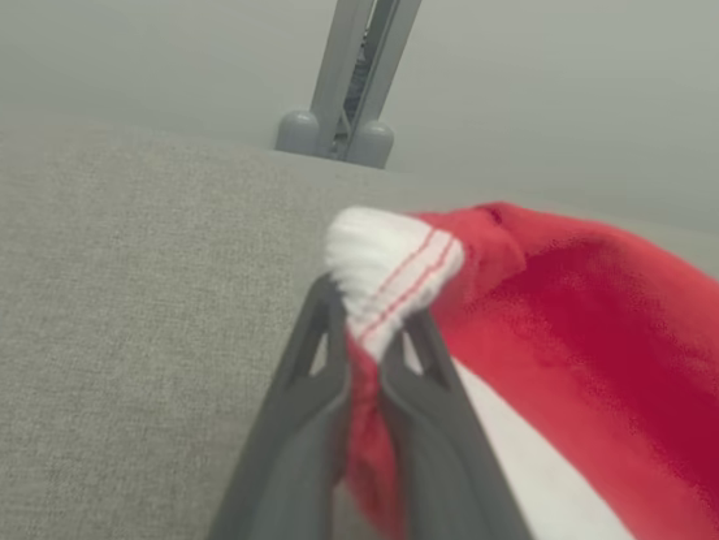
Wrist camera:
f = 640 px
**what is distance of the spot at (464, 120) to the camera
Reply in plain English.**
Its depth is about 25.5 inches.

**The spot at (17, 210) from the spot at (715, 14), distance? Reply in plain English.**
I get 23.5 inches.

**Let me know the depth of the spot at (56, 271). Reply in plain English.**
Roughly 9.7 inches from the viewpoint.

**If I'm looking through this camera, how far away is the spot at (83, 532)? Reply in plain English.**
Roughly 7.3 inches from the viewpoint.

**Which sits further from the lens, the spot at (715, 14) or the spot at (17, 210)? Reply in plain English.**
It's the spot at (715, 14).

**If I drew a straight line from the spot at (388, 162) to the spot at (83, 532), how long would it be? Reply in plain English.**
That's roughly 21.3 inches.

